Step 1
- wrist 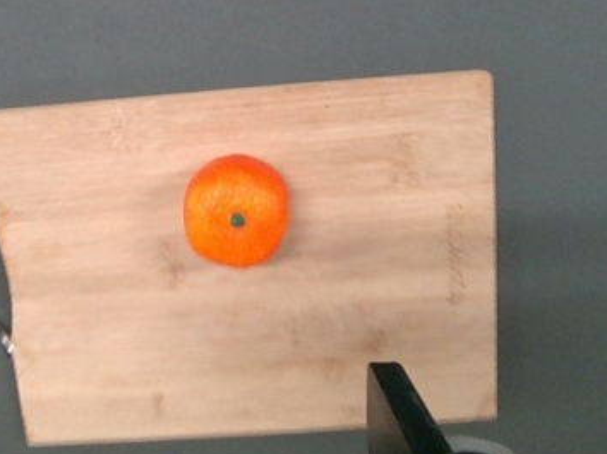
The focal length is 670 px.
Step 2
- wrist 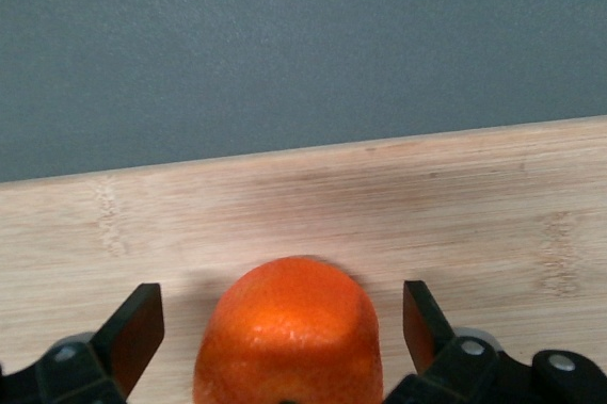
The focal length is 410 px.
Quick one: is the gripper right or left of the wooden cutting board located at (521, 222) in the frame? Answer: Left.
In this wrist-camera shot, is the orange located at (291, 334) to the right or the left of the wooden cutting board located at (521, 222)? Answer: Left.
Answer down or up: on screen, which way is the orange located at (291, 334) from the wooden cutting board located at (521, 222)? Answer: Down.
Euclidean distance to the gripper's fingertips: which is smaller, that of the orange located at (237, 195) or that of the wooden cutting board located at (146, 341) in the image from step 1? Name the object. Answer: The orange.
